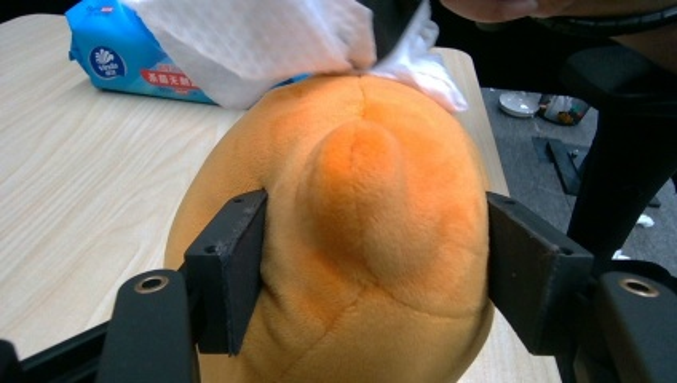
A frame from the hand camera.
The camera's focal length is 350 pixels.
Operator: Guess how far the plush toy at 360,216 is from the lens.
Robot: about 74 mm
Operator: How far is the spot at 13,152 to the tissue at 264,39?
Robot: about 278 mm
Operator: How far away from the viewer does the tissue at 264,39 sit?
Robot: about 98 mm
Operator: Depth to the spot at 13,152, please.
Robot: about 261 mm
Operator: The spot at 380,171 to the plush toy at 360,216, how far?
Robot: about 11 mm
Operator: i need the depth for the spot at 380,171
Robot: about 74 mm
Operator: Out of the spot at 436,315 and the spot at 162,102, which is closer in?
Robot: the spot at 436,315
